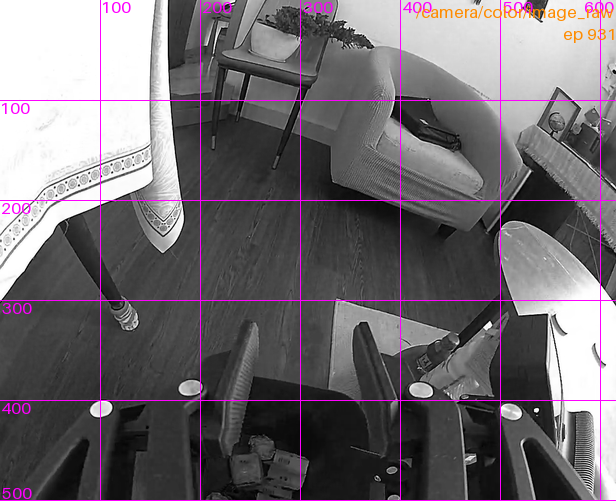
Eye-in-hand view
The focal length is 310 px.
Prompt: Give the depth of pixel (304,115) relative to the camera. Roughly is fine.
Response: Somewhere near 160 centimeters.

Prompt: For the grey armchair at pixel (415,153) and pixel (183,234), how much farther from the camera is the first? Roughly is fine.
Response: Around 15 centimeters, I think.

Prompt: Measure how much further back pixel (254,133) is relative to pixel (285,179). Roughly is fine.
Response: Something like 25 centimeters.

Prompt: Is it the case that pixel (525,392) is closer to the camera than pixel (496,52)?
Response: Yes

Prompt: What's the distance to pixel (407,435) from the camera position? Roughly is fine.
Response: Depth: 7 centimeters.

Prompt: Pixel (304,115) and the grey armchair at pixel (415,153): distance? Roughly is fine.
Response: Estimated: 79 centimeters.

